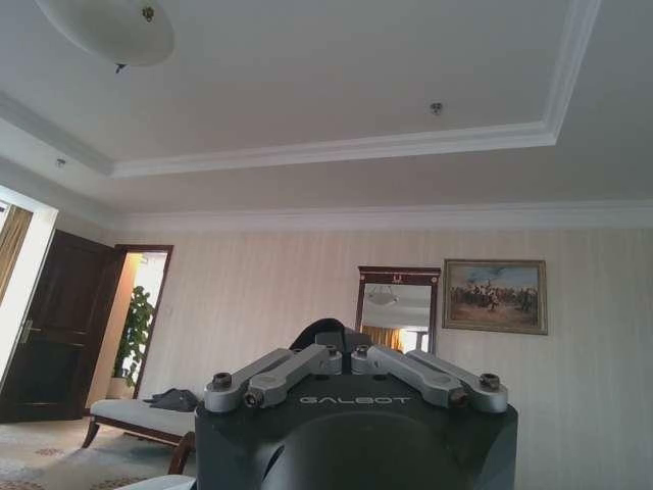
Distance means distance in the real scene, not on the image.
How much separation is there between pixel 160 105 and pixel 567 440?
379.9 cm

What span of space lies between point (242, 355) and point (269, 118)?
230.3cm

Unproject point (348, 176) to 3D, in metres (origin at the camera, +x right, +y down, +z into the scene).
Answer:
(0.219, -0.596, 3.335)

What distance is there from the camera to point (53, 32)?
230.6 centimetres

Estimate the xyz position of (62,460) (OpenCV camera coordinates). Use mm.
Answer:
(-1950, 1605, 2976)

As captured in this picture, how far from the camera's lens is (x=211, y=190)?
398.1 centimetres

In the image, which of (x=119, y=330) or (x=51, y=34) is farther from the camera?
(x=119, y=330)

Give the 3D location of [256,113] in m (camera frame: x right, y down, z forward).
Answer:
(-0.467, -0.953, 2.841)

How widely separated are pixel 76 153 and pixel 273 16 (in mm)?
2567

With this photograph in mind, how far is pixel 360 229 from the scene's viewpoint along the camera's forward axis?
393.0 cm

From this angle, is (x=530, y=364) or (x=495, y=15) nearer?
(x=495, y=15)

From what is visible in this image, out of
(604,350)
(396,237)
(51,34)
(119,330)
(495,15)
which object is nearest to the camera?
(495,15)

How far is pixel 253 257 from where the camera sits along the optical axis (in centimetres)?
426.4

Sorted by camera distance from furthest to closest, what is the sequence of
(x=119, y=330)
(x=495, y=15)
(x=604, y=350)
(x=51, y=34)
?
(x=119, y=330) > (x=604, y=350) > (x=51, y=34) > (x=495, y=15)

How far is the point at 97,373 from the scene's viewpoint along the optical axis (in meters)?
4.741

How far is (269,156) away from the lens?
3.315 metres

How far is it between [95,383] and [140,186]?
2.475 meters

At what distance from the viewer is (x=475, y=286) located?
338.5cm

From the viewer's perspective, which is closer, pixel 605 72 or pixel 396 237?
pixel 605 72

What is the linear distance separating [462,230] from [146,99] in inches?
109.20

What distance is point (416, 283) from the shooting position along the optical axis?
3531mm

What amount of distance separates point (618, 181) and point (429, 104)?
1583 millimetres

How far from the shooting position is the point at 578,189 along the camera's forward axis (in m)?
3.066
